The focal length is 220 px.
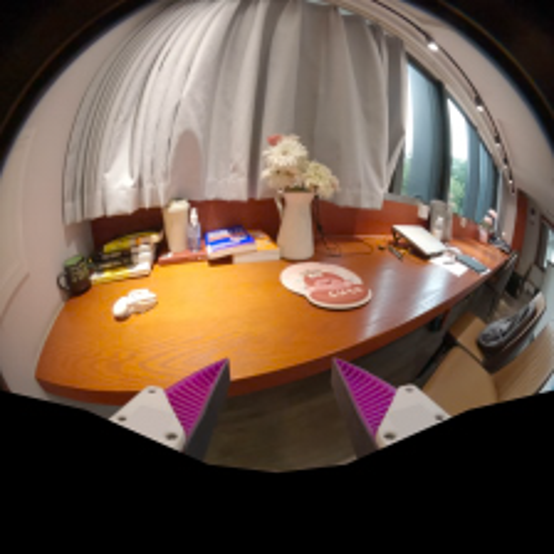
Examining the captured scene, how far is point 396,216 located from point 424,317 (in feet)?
2.707

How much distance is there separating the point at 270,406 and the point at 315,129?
1.379m

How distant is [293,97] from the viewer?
56.1cm

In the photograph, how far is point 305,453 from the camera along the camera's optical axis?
79.2 cm

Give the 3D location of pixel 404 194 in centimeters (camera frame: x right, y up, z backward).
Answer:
(80.6, 52.2, -113.0)

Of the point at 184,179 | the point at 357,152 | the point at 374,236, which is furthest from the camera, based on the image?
the point at 374,236

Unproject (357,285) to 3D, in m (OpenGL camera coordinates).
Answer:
(0.213, -0.025, -0.550)

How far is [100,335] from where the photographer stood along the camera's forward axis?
12.47 inches

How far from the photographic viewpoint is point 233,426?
92.0cm

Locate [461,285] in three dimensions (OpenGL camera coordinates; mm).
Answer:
(718, -37, -609)

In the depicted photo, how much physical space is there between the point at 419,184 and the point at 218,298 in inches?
58.83

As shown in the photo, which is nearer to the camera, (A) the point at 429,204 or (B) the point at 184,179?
(B) the point at 184,179

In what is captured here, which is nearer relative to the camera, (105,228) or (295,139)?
(295,139)

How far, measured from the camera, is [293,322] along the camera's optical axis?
0.420 m

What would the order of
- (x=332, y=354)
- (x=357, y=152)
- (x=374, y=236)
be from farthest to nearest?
(x=374, y=236) → (x=357, y=152) → (x=332, y=354)

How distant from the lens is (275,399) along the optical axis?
1107mm

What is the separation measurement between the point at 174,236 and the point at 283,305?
1.368 ft

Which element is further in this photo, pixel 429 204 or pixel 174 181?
pixel 429 204

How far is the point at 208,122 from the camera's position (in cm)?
55.9

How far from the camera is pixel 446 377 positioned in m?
0.562

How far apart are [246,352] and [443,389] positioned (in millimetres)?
746

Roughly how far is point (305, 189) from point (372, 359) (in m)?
1.198

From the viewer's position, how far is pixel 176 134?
1.493ft
